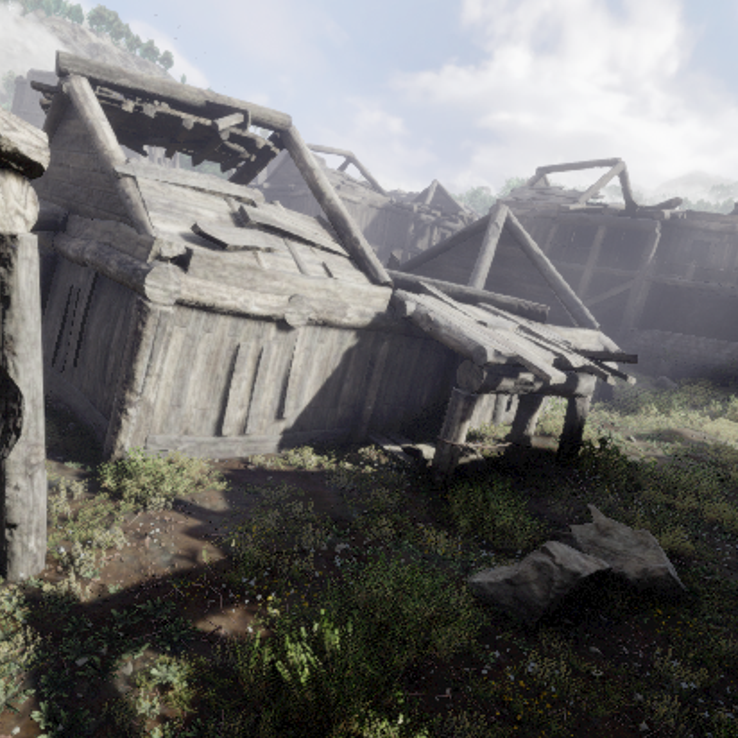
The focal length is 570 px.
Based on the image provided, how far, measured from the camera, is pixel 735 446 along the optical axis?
52.4 feet

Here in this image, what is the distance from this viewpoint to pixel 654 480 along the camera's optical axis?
1321 centimetres

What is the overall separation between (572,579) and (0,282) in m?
6.83

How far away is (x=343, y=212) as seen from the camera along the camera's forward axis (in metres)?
12.1

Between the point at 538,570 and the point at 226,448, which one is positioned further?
the point at 226,448

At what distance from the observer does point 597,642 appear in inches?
265

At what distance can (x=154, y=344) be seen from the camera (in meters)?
7.90

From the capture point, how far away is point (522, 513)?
927cm

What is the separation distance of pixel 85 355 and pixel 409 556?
20.2ft

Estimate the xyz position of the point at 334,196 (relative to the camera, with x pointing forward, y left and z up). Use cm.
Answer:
(1235, 82, 370)

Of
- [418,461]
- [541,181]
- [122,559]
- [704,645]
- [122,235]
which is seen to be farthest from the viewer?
[541,181]

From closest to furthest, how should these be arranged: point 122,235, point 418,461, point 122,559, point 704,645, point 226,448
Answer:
1. point 122,559
2. point 704,645
3. point 122,235
4. point 226,448
5. point 418,461

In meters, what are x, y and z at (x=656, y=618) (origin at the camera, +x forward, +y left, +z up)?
(7.51, -3.49, -3.09)

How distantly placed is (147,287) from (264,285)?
6.60 ft

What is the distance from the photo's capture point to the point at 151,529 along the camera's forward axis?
681cm

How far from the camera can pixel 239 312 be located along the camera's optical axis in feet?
29.5

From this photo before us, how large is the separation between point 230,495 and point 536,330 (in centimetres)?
771

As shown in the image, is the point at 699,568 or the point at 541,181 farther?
the point at 541,181

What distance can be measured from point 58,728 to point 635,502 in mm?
10140

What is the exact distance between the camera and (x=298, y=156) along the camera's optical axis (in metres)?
13.0

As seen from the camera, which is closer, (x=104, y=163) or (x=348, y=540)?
(x=348, y=540)

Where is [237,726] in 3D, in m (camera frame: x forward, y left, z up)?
(4.21, 1.02, -2.72)

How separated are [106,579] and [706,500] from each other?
1118 centimetres
